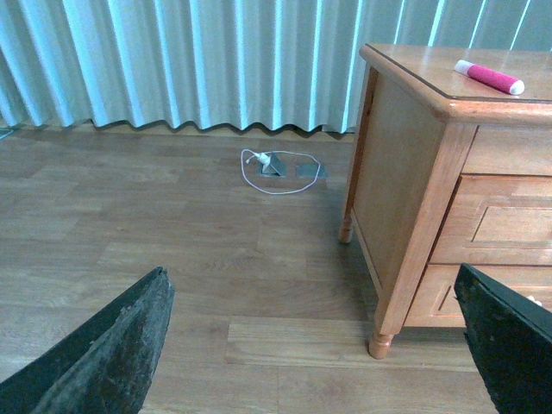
How far is the pink marker at (x=503, y=82) from where the fingertips are? Measure in meters. Digits only.
0.422

sideways offset the wide honey-coloured wooden drawer at (x=503, y=150) vs gripper
Measure in meters. Digits only. Count right as positive.
+0.263

How far away does the wide honey-coloured wooden drawer at (x=503, y=150) sit from the point where this was shot? Measure in meters. Digits only.
0.409

